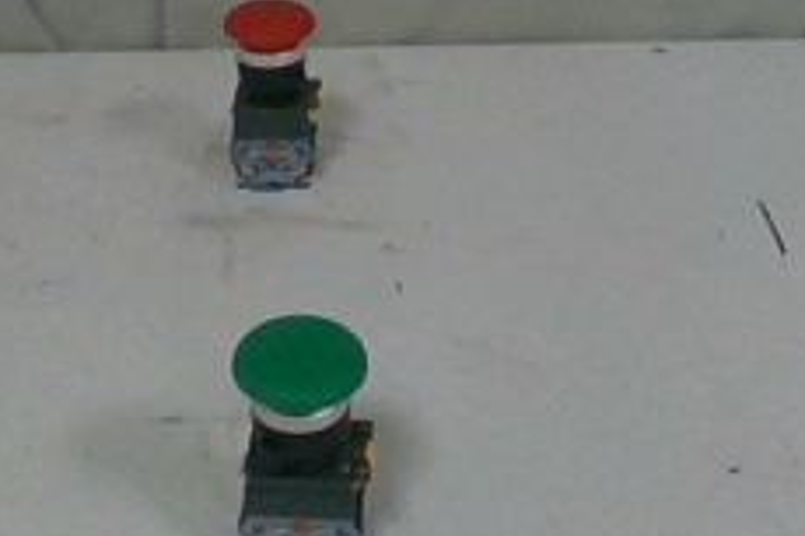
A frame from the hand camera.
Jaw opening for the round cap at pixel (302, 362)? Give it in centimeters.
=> 3.8 cm
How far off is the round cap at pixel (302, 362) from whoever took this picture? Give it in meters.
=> 0.397 m
